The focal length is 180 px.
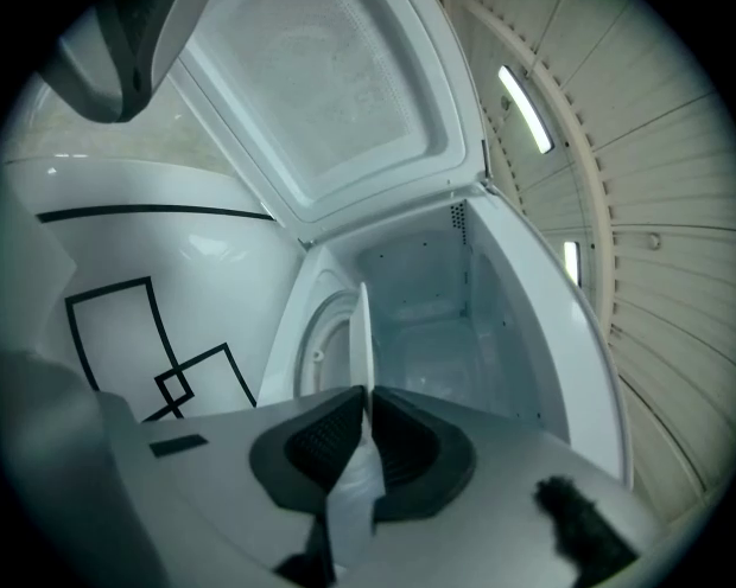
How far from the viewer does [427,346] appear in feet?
1.170

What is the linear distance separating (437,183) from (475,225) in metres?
0.058

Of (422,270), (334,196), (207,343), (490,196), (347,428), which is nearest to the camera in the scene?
(347,428)

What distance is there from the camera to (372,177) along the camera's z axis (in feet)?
0.552

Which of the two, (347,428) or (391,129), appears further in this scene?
(391,129)

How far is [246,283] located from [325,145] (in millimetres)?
165

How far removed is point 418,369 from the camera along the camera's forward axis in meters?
0.339

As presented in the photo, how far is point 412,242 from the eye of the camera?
0.222 m

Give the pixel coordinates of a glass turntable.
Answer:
[311,349]

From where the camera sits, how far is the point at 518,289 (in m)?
0.095

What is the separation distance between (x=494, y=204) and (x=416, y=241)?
0.329ft

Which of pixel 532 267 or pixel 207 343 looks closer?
pixel 532 267

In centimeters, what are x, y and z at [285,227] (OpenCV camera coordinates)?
(-11.1, -9.0, 22.3)

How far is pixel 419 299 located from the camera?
336mm

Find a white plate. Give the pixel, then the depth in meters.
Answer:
[363, 331], 0.128 meters

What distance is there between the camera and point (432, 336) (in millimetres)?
364

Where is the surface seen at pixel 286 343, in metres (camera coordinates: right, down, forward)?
(-0.076, 0.046, 0.156)

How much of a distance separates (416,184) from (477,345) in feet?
0.972

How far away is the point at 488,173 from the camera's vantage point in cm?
14.2
